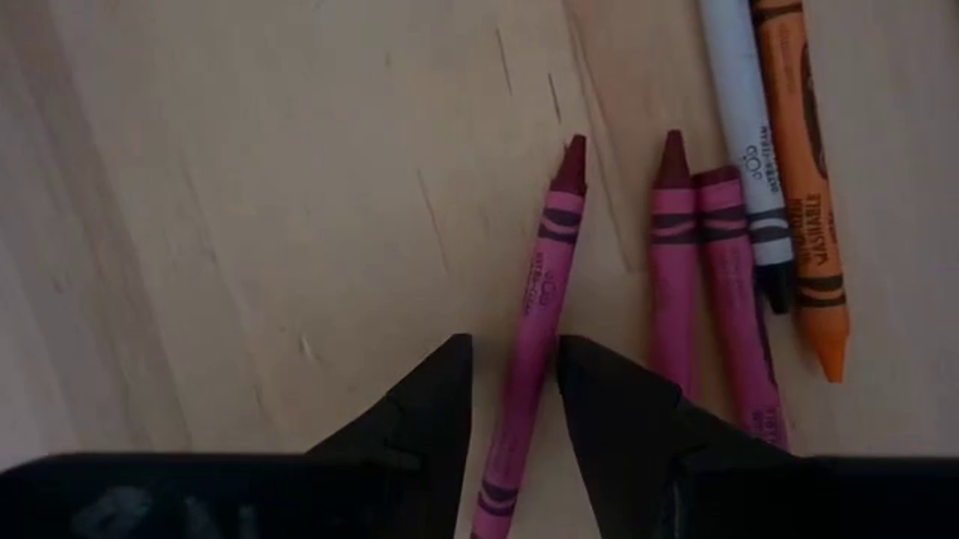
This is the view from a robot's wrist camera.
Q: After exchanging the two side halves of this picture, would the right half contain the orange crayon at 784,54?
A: No.
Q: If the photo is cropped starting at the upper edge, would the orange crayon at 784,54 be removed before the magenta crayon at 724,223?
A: Yes.
